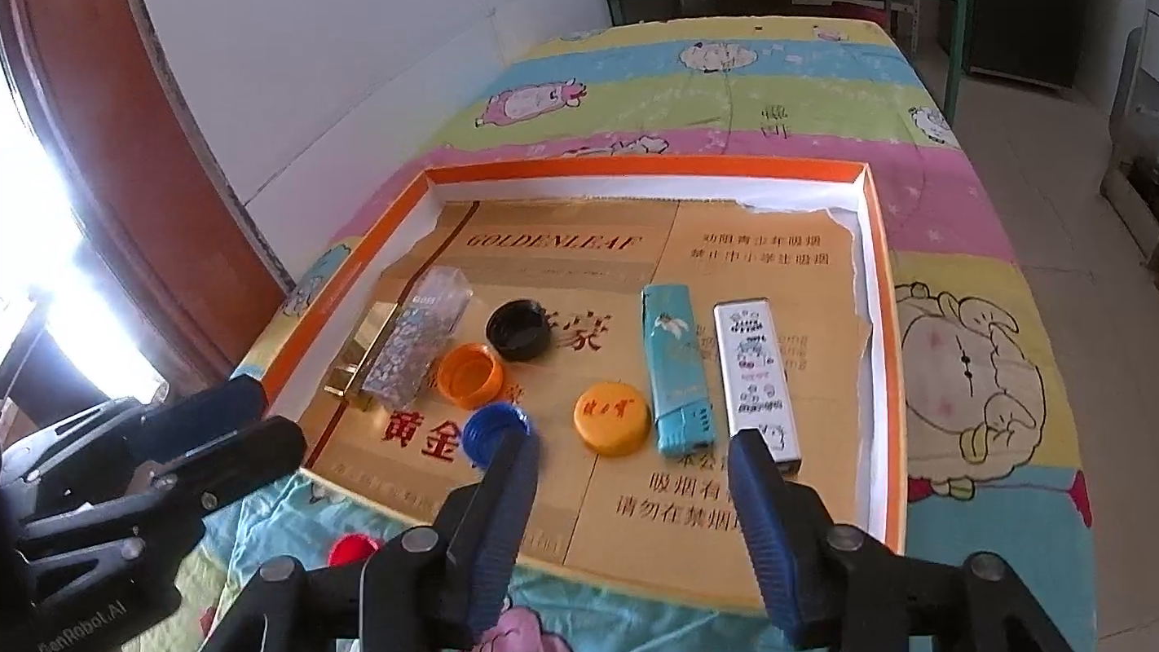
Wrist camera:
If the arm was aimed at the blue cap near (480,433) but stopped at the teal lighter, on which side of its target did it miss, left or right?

right

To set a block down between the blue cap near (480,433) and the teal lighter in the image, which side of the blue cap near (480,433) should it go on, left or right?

right

